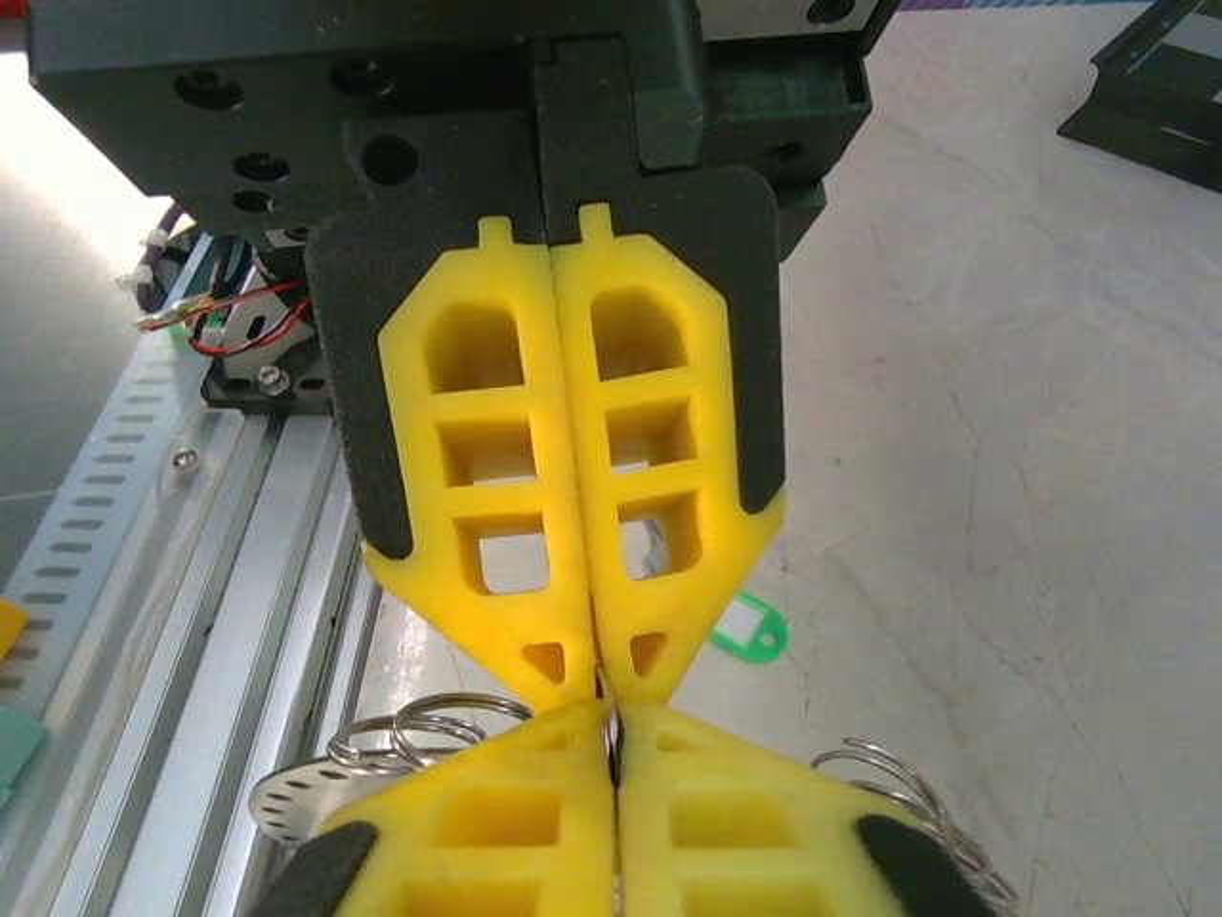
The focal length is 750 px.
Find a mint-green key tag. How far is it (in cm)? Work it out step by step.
Pixel: (739, 627)
Opposite edges: (740, 657), (767, 604)
Size in the image = sqrt((767 - 740)^2 + (657 - 604)^2) = 59 px
Actual size ≈ 2.1 cm
Depth = focal length * actual size / size in the image = 750 * 2.1 / 59 = 26.7 cm
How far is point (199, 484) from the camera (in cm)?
31.3
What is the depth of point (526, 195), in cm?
8.4
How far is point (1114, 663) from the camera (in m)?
0.25
